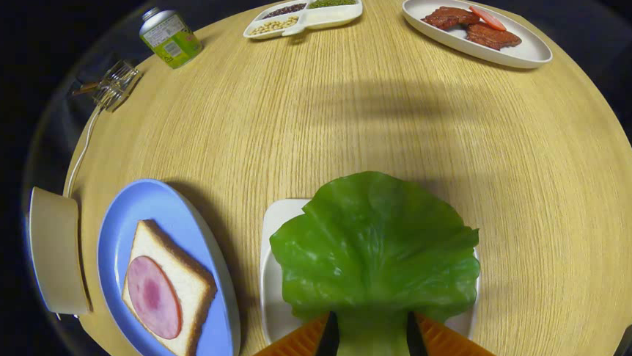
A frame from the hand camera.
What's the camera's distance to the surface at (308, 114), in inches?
Roughly 8.1 in.
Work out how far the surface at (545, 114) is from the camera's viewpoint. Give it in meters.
The depth is 0.148 m.
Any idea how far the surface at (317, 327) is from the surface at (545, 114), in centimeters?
Around 28.5 cm.
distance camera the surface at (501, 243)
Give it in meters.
It's about 0.129 m away.
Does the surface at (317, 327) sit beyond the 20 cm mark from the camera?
No.
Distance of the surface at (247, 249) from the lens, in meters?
It's 0.177 m away.
